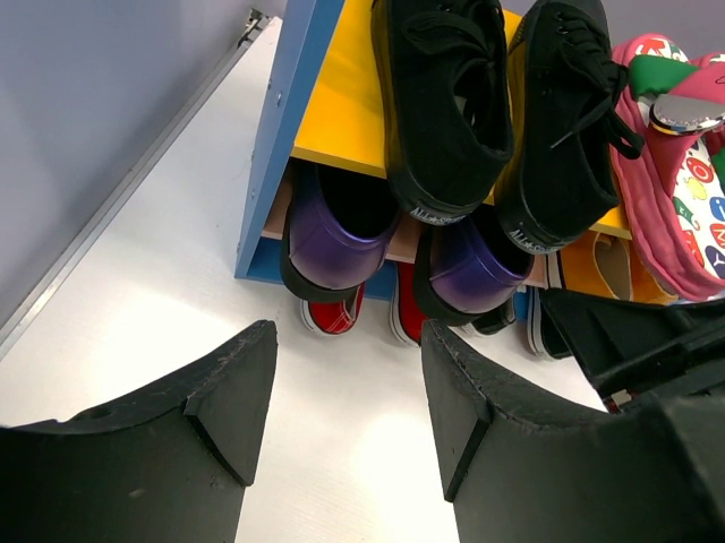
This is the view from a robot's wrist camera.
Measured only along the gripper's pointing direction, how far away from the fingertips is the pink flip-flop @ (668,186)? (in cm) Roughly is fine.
~17 cm

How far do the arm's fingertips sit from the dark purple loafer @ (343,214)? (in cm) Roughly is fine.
~18 cm

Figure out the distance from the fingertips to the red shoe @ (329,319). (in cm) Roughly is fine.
~32 cm

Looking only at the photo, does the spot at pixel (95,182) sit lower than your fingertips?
no

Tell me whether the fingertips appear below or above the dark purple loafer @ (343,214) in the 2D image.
below

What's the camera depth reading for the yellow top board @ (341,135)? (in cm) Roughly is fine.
~29 cm

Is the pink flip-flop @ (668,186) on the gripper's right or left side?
right

